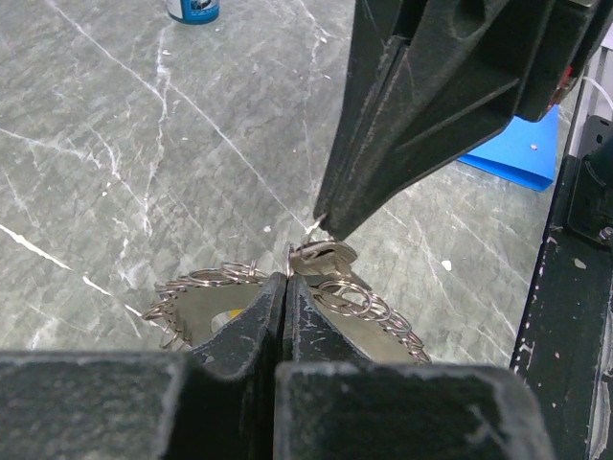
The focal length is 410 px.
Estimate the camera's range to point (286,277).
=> 5.5 in.
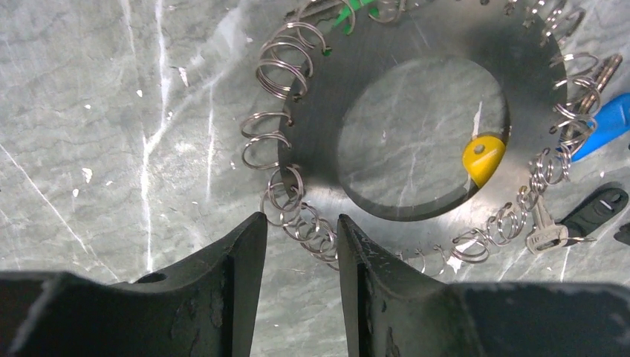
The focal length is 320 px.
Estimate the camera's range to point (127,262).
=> 7.0 in.
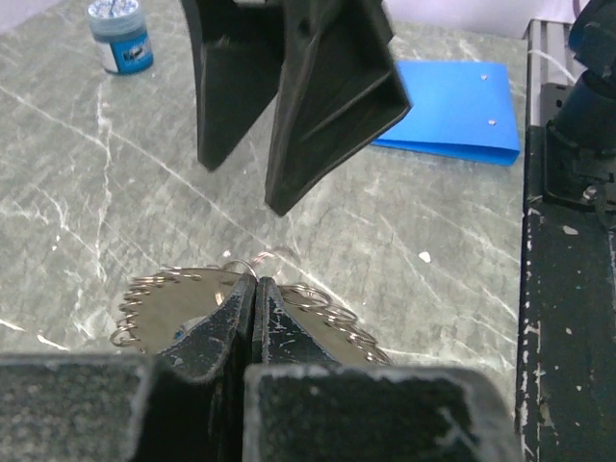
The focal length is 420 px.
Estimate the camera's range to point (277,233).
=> 13.9 in.
